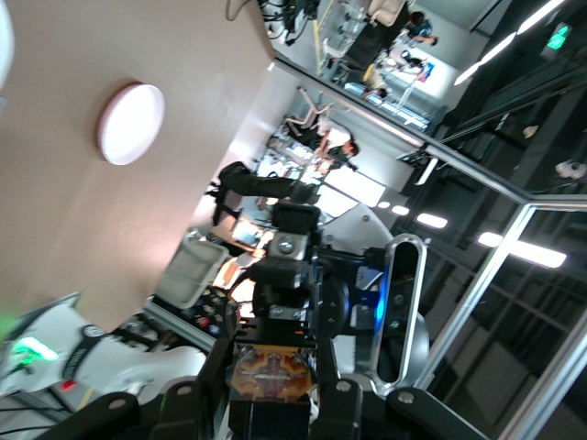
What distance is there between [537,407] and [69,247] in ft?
3.85

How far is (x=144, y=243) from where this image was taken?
1.18m

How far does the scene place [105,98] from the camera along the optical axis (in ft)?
2.16

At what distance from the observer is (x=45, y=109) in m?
0.55

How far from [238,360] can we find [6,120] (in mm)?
563

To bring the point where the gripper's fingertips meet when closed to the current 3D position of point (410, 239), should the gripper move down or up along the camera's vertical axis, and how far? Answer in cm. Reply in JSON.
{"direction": "up", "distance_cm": 5.1}

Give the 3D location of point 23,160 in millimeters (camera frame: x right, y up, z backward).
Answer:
(-432, 100, -557)

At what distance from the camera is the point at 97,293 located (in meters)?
1.04

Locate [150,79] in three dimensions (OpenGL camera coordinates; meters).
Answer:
(-0.312, 0.310, -0.756)

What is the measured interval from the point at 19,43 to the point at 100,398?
0.55 metres

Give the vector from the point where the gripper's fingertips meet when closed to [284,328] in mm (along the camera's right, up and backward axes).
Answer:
(5, 15, 3)

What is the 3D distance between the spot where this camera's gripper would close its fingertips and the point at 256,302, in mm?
37

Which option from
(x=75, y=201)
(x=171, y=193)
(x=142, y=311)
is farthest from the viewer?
(x=142, y=311)

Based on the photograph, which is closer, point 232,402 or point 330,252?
point 232,402

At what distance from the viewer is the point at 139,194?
38.44 inches

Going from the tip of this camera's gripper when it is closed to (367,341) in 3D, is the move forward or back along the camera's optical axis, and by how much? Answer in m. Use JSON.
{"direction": "forward", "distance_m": 0.085}

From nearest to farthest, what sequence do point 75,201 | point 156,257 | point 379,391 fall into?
point 379,391
point 75,201
point 156,257

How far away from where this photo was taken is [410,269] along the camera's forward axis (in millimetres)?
258

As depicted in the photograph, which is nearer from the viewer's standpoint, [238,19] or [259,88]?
[238,19]

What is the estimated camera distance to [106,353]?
2.540 feet

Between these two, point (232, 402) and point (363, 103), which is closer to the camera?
point (232, 402)

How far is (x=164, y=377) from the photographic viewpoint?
2.565 feet

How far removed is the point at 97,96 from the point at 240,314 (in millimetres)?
605

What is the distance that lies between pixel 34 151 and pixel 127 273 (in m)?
0.68

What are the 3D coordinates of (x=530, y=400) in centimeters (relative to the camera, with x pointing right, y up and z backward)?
(58.5, -44.1, -88.1)

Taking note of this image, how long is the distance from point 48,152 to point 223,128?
781 millimetres

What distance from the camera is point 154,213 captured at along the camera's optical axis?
1.13m
